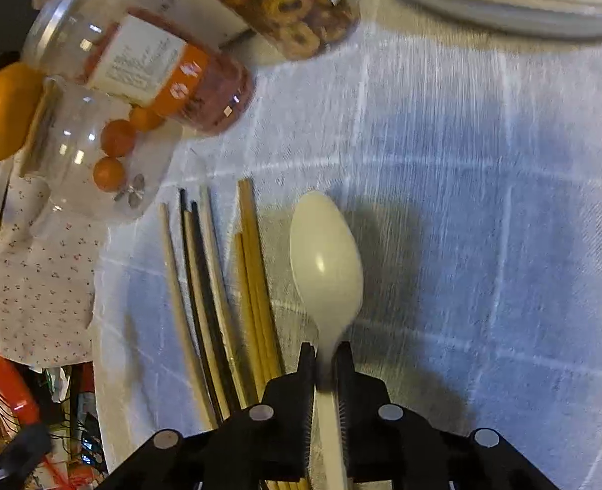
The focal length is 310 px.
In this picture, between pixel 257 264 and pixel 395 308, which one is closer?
pixel 395 308

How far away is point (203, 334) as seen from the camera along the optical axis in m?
0.175

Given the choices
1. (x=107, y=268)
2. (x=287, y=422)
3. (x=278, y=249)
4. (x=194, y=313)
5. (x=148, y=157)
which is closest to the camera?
(x=287, y=422)

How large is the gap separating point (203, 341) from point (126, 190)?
0.199 metres

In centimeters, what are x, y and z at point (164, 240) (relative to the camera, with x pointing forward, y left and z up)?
(21.9, 10.4, 0.6)

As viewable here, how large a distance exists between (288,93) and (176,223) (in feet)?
0.393

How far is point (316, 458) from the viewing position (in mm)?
129

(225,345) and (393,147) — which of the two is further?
(225,345)

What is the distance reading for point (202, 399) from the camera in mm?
175

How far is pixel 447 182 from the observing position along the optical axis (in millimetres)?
113

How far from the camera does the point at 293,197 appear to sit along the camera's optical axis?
15.4 cm

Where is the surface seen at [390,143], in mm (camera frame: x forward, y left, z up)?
(129, -39, 46)

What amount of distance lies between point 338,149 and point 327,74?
5.1cm

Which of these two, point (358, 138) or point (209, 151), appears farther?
point (209, 151)

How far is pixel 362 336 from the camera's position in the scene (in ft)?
0.410

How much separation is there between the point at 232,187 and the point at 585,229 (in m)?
0.181

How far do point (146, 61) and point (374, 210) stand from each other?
14.0cm

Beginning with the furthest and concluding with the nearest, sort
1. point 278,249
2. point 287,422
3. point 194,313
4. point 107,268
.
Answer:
point 107,268 > point 194,313 > point 278,249 > point 287,422

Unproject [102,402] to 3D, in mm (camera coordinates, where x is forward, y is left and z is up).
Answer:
(297, 261, -189)

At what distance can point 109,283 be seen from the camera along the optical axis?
0.286m

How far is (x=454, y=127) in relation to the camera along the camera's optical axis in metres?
0.113

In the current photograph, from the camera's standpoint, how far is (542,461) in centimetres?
7.1

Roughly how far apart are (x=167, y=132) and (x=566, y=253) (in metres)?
0.291
